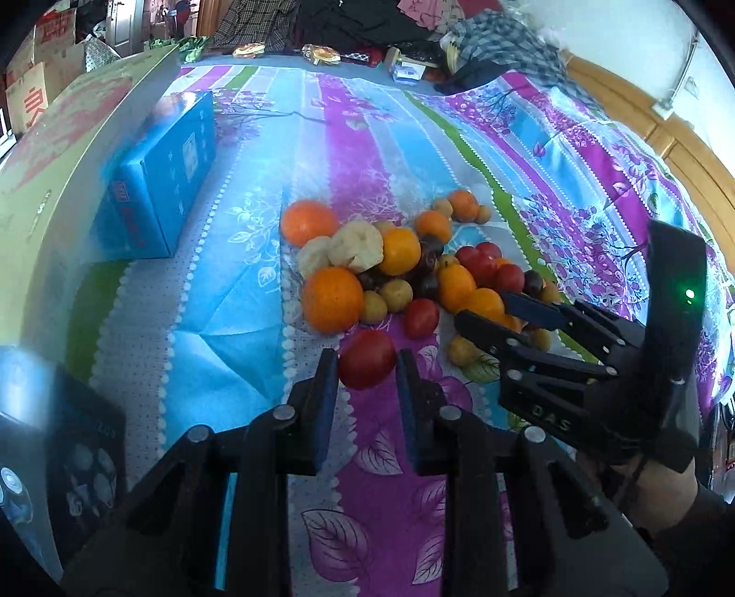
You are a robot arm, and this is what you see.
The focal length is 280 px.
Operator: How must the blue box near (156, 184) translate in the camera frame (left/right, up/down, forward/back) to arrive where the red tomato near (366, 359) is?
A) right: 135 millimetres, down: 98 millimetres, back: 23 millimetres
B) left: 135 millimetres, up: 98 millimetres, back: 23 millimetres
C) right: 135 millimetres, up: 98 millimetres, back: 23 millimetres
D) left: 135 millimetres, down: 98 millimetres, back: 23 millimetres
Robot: A
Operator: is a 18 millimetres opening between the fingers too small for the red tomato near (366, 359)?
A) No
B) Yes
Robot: B
